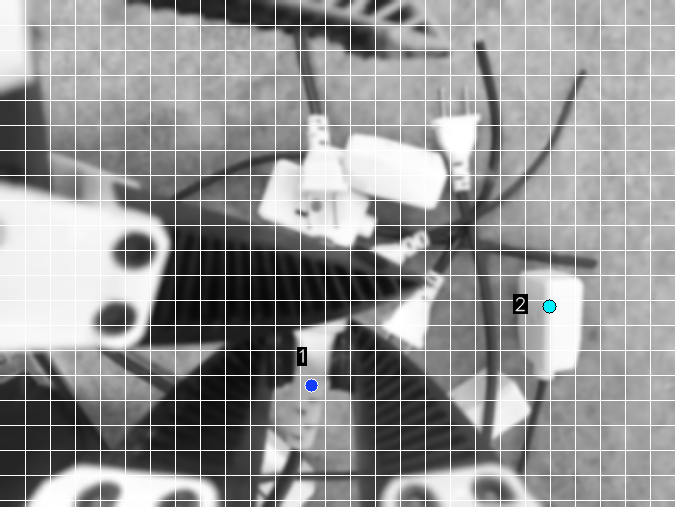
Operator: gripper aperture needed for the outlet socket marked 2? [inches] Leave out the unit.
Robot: 1.3
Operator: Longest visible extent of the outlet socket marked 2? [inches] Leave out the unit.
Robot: 2.3
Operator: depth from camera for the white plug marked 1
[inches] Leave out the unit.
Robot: 5.0
